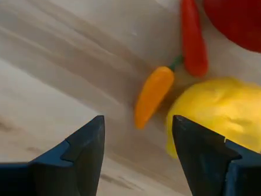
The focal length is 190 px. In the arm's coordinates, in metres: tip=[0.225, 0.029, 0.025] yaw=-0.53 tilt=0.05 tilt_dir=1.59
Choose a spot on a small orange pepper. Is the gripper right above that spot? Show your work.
Small orange pepper: pixel (151, 95)
Going straight down, the gripper lands at: (140, 104)
Offset right in the image: about 0.007 m
Offset up in the image: about 0.008 m
Image right, in the arm's axes = (cos(yaw), sin(yaw)) = (cos(-0.53), sin(-0.53)) = (0.863, -0.506)
Image up, in the arm's axes = (-sin(yaw), cos(yaw)) = (0.506, 0.863)
Move = offset right * image right + offset up * image up = 0.007 * (0.863, -0.506) + 0.008 * (0.506, 0.863) = (0.010, 0.003) m
New position = tip + move = (0.225, 0.029) + (0.010, 0.003) = (0.235, 0.032) m
Length of the move = sqrt(0.010^2 + 0.003^2) = 0.010 m
Lined up (within 0.02 m)? 0.010 < 0.02, so yes
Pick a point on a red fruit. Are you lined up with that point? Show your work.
Red fruit: pixel (253, 11)
Going straight down, the gripper lands at: (140, 104)
Offset right in the image: about 0.044 m
Offset up in the image: about 0.059 m
Image right, in the arm's axes = (cos(yaw), sin(yaw)) = (cos(-0.53), sin(-0.53)) = (0.863, -0.506)
Image up, in the arm's axes = (-sin(yaw), cos(yaw)) = (0.506, 0.863)
Move = offset right * image right + offset up * image up = 0.044 * (0.863, -0.506) + 0.059 * (0.506, 0.863) = (0.068, 0.029) m
New position = tip + move = (0.225, 0.029) + (0.068, 0.029) = (0.293, 0.058) m
Length of the move = sqrt(0.068^2 + 0.029^2) = 0.074 m
Lined up (within 0.02 m)? 0.074 >= 0.02, so no
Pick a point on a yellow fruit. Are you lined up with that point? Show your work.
Yellow fruit: pixel (229, 115)
Going straight down, the gripper lands at: (140, 104)
Offset right in the image: about 0.051 m
Offset up in the image: about 0.004 m
Image right, in the arm's axes = (cos(yaw), sin(yaw)) = (cos(-0.53), sin(-0.53)) = (0.863, -0.506)
Image up, in the arm's axes = (-sin(yaw), cos(yaw)) = (0.506, 0.863)
Move = offset right * image right + offset up * image up = 0.051 * (0.863, -0.506) + 0.004 * (0.506, 0.863) = (0.046, -0.022) m
New position = tip + move = (0.225, 0.029) + (0.046, -0.022) = (0.271, 0.007) m
Length of the move = sqrt(0.046^2 + (-0.022)^2) = 0.051 m
Lined up (within 0.02 m)? 0.051 >= 0.02, so no
